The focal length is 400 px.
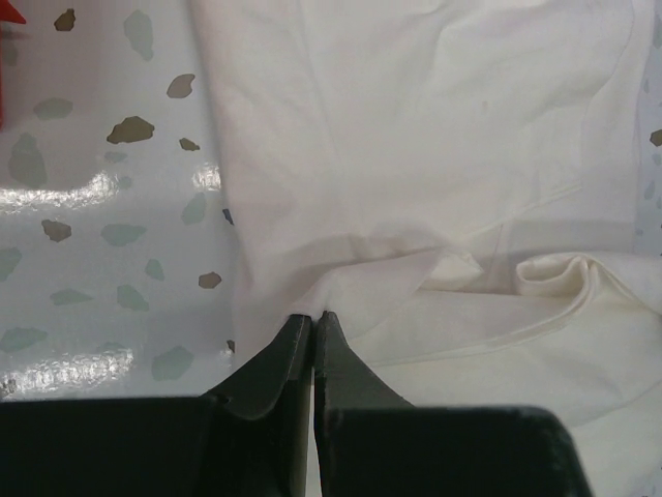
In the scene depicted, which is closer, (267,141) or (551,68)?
(267,141)

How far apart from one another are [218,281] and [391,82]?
129 millimetres

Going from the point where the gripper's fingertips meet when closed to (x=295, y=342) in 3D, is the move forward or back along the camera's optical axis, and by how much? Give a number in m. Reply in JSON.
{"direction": "back", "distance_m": 0.040}

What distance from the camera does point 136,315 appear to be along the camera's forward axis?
0.592 ft

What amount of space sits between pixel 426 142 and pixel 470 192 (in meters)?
0.037

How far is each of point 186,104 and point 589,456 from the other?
0.301 metres

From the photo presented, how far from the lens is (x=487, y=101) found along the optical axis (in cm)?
21.8

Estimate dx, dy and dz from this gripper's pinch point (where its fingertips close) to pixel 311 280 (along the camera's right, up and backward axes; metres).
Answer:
(-0.004, 0.011, -0.041)

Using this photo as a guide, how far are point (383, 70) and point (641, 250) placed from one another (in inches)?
8.85

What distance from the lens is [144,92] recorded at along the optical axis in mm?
172

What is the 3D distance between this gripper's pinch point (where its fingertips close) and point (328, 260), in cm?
4.9

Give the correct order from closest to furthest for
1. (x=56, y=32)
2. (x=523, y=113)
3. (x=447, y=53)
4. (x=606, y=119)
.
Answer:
(x=56, y=32), (x=447, y=53), (x=523, y=113), (x=606, y=119)

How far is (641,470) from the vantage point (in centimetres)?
26.0

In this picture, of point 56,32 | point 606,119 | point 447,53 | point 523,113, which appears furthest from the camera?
point 606,119

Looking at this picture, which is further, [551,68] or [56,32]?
[551,68]

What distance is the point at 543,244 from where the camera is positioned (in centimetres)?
24.2

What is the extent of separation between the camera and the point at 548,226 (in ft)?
0.796

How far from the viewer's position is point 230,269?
0.628ft

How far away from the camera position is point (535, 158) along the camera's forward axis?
0.766 ft

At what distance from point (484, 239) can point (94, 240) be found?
19.6 cm

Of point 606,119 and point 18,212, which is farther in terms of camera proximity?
point 606,119

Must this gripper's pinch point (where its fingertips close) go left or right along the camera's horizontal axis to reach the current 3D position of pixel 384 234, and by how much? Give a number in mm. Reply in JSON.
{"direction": "right", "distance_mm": 32}

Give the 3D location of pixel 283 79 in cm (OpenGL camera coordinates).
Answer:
(-2.4, 7.7, -18.0)

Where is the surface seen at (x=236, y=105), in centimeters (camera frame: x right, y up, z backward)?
(-4.4, 6.4, -17.6)

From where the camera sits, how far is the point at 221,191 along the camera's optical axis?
0.187m

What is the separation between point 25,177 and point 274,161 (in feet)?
0.332

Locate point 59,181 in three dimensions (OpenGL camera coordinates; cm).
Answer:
(-11.6, 2.9, -16.6)
